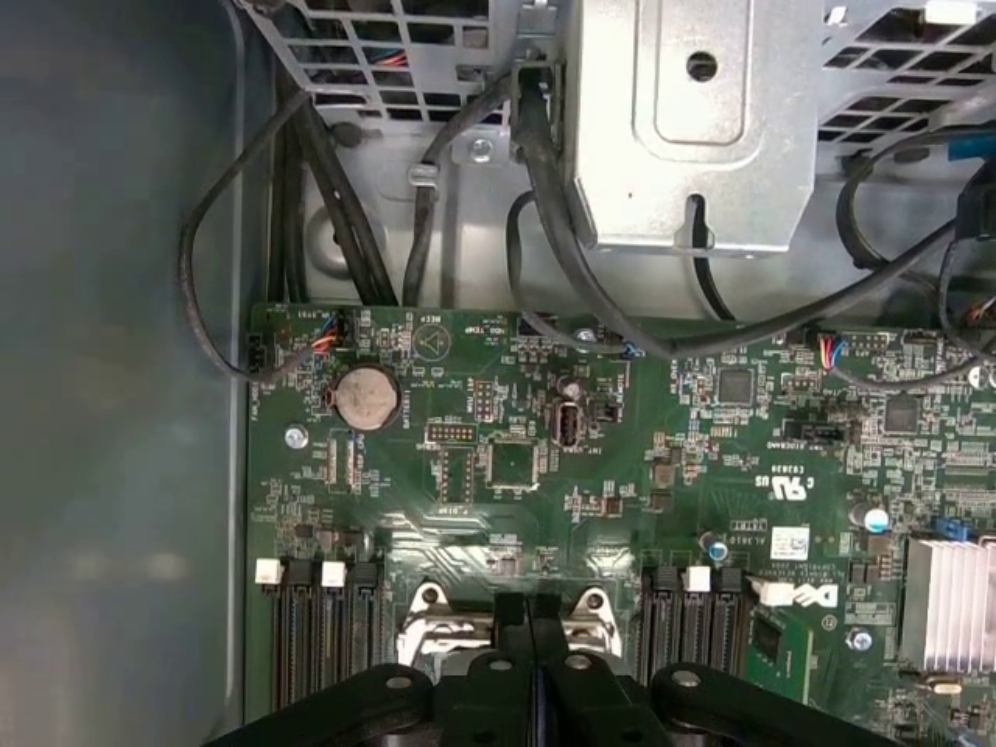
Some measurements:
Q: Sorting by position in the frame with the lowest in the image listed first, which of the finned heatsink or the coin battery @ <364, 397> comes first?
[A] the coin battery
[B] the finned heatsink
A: B
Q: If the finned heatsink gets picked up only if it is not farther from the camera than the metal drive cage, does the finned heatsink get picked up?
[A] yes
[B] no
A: B
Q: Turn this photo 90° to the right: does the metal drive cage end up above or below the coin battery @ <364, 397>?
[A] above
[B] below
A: B
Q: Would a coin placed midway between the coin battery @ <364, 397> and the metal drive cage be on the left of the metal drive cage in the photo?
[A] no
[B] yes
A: B
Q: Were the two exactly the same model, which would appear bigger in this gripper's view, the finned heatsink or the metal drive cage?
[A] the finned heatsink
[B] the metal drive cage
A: B
